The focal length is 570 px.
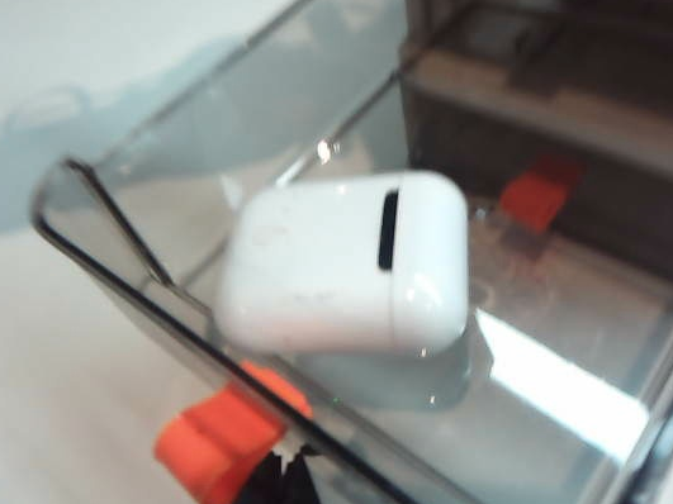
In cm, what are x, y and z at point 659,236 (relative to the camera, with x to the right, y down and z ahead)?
(9.2, -0.5, 16.5)

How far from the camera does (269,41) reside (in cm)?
15.4

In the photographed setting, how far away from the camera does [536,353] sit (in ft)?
0.601

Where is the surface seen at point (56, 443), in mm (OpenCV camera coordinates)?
(-94, 64, 195)

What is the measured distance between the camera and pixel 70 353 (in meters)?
0.219

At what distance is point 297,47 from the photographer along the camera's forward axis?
0.530 feet

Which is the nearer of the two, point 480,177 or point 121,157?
point 121,157

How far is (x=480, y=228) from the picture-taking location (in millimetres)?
218

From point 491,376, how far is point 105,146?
0.230 meters

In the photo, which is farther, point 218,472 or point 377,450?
point 377,450

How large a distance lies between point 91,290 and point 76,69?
0.194 metres

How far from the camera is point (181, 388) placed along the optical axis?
0.200 meters

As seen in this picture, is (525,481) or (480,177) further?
(480,177)

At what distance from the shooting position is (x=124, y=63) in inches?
14.12

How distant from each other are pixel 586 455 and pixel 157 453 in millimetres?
119

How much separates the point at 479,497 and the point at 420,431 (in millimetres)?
25

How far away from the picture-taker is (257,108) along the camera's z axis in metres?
0.159
